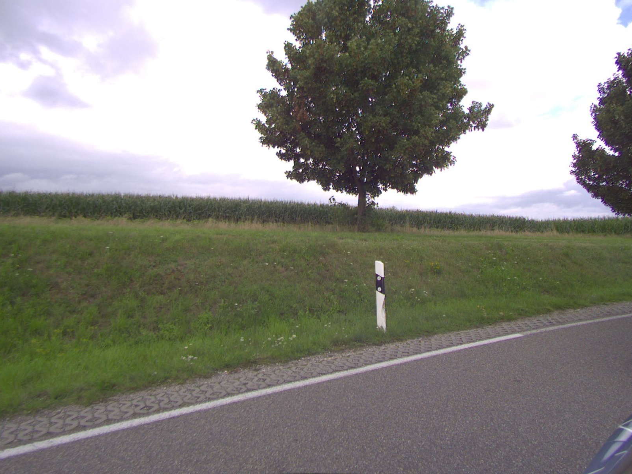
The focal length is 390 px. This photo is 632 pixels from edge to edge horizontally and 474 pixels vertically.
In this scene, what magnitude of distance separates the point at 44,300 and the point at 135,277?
130 centimetres

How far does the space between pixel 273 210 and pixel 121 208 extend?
9303mm

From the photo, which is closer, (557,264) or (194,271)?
(194,271)

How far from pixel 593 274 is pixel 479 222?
895 inches

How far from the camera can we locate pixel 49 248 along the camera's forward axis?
655cm

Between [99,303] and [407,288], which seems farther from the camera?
[407,288]

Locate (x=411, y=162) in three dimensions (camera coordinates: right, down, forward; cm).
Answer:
(415, -310, 1699)

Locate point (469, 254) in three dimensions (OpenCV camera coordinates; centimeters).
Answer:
(414, 44, 1055)

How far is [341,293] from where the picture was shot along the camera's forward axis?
25.7 ft

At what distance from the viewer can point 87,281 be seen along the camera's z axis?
6166mm

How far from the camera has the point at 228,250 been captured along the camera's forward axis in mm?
8046

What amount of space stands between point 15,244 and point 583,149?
98.7 feet

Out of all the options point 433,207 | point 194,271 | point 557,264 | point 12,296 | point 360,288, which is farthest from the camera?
point 433,207

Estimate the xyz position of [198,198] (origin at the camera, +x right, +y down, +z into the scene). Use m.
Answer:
(-7.95, -2.53, 26.50)

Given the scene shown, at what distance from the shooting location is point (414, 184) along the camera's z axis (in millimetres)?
19274

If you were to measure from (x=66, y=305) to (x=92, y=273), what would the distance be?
0.72 meters

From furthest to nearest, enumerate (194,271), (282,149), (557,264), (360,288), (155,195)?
(155,195) → (282,149) → (557,264) → (360,288) → (194,271)

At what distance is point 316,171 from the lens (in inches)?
673

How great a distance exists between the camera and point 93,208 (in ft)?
74.9

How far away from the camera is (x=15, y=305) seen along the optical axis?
5357 mm

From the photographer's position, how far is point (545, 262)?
1126 centimetres

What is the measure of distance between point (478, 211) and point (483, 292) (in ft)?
94.2

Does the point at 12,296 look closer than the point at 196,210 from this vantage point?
Yes
